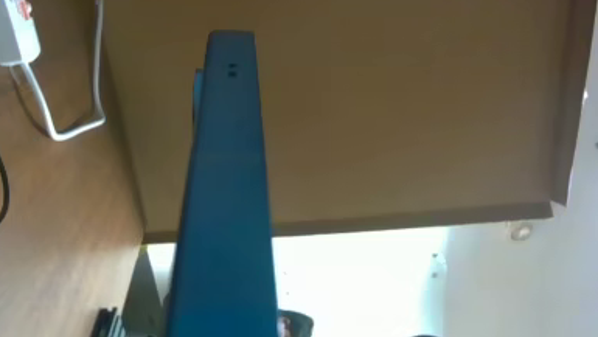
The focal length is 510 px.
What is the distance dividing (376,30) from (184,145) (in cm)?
37.7

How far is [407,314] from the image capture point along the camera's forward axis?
300.5 cm

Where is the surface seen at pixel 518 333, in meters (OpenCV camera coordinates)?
(1.277, 0.974, 3.095)

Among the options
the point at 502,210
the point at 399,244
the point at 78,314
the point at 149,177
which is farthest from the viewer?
the point at 399,244

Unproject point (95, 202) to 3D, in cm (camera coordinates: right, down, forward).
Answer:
(-28.0, 4.6, 66.3)

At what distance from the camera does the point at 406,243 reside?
2.840m

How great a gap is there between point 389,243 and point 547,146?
6.349ft

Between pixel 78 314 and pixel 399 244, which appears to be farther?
pixel 399 244

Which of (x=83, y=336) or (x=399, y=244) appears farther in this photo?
(x=399, y=244)

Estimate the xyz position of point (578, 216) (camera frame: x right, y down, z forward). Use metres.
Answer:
(1.462, 0.260, 2.853)

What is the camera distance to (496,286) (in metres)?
2.984

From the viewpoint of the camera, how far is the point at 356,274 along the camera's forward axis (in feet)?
9.443

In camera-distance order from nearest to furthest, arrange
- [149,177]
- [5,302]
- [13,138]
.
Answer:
[5,302] → [13,138] → [149,177]

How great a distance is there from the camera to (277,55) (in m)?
0.841

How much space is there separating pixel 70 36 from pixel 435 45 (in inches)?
22.14

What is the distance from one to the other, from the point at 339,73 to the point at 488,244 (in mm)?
2323

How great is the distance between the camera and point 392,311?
2990 mm

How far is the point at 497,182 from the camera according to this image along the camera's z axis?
0.965m

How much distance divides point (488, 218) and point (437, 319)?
224.3cm

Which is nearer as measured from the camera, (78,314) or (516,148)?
(78,314)

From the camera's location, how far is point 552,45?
0.878 meters

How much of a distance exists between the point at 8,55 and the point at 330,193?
2.039ft

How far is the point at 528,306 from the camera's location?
3035 mm
